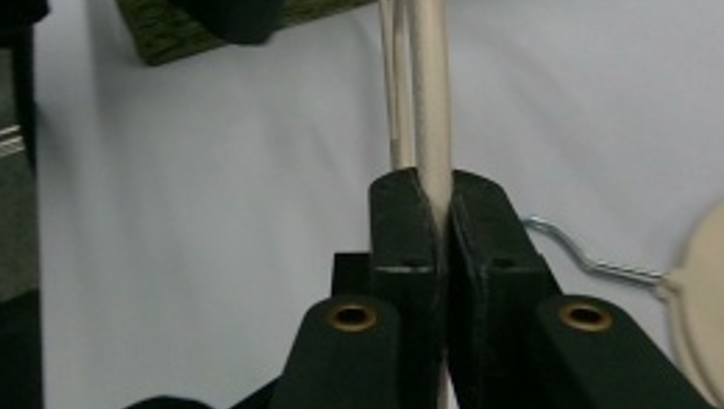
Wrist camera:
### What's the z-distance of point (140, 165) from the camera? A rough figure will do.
0.31 metres.

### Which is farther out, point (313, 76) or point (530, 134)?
Point (313, 76).

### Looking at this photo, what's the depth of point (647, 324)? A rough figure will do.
0.23 metres.

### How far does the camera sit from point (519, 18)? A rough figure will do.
0.36 metres.

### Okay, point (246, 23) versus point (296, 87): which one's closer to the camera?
Point (246, 23).

